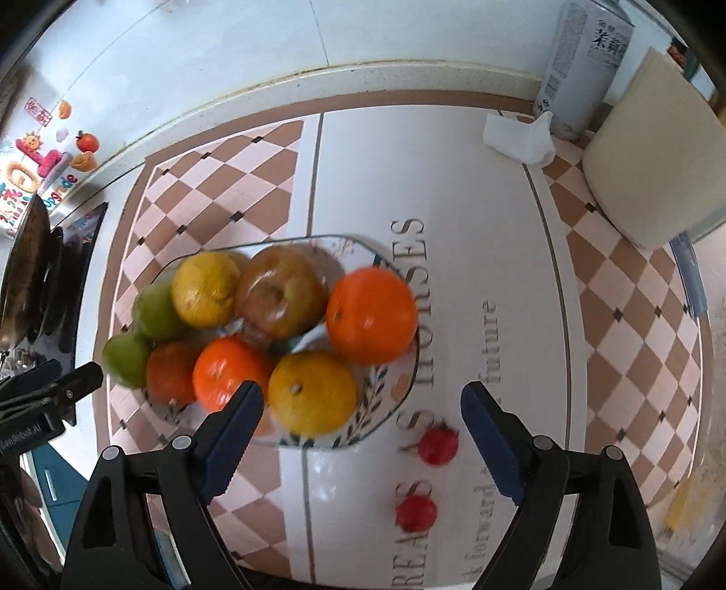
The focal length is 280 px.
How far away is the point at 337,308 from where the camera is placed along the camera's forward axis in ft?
0.55

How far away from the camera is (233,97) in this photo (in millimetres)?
271

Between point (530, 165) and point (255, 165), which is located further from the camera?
point (255, 165)

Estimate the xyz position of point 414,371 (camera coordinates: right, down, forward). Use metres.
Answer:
(0.035, 0.041, 0.179)

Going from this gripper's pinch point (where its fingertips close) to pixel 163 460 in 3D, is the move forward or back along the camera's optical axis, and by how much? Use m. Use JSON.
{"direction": "back", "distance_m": 0.071}

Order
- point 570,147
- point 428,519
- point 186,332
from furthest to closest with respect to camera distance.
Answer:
point 570,147 > point 186,332 > point 428,519

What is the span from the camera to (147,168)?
1.076 ft

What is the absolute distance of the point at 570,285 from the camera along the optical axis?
0.669 ft

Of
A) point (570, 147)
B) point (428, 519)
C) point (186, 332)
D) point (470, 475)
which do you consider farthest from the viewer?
point (570, 147)

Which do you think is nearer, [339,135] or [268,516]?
[268,516]

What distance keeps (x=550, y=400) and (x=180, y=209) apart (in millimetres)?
445

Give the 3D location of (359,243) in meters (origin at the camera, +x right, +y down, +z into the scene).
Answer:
(-0.001, -0.049, 0.206)

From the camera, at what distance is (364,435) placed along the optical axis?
17.4 cm

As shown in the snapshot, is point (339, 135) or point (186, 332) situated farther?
point (339, 135)

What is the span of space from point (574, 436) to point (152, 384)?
355 mm

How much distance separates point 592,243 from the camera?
20.8cm

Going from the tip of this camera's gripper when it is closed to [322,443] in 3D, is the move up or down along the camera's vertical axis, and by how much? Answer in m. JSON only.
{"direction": "down", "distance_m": 0.057}

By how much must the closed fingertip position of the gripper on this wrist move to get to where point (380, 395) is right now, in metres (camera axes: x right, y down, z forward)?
(0.013, 0.024, 0.060)

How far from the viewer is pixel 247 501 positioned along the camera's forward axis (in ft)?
0.65

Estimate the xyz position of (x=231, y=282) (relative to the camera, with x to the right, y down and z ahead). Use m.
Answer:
(-0.097, -0.019, 0.193)

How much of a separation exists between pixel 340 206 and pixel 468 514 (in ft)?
0.98

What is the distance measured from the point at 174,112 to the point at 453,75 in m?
0.40

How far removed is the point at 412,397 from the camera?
204 mm

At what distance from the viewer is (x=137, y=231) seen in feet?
0.96

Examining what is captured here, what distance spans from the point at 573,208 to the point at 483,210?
0.371 feet

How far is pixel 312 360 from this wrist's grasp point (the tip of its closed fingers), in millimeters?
48

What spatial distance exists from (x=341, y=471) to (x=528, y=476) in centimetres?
17.3
